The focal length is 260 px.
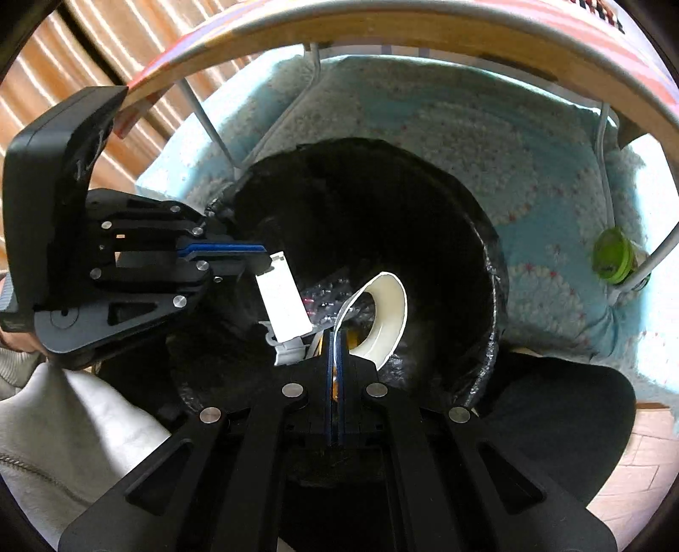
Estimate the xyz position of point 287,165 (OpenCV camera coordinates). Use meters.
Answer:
(-0.038, -0.083, 0.179)

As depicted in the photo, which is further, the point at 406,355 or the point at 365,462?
the point at 406,355

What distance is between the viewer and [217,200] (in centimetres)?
18.8

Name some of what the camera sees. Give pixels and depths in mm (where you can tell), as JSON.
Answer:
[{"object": "white paper cup", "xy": [388, 314]}, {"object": "tag", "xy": [281, 304], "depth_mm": 168}]

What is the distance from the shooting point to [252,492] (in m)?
0.04

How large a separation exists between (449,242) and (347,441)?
142 millimetres

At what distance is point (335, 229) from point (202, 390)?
0.20 meters

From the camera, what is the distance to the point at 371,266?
0.983 ft

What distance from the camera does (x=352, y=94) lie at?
41.6cm

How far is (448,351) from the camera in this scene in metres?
0.18

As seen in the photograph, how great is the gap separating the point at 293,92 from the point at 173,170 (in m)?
0.35

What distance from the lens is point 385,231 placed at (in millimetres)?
242

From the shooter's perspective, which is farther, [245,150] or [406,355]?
[245,150]

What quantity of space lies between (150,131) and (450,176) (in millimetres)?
1434

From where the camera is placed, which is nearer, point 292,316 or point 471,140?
point 292,316

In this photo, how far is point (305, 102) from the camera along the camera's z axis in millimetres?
453

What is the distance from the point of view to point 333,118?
40.5 cm

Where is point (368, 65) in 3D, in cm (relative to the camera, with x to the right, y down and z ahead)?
(6.8, -48.0, 44.4)
